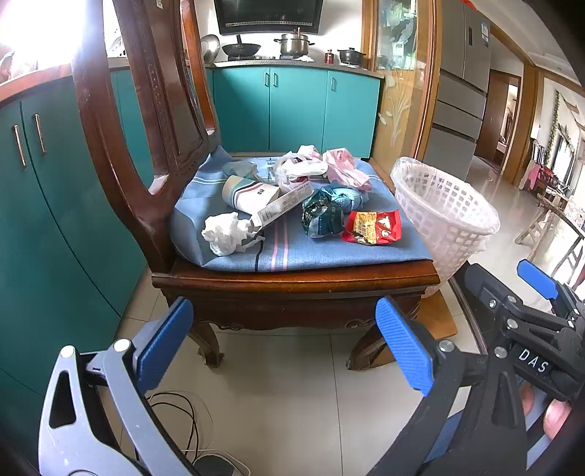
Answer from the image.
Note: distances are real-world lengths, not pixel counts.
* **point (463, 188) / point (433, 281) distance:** 0.361 m
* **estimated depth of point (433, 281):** 0.276 m
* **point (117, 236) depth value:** 0.579 m
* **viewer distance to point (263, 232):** 0.342 m
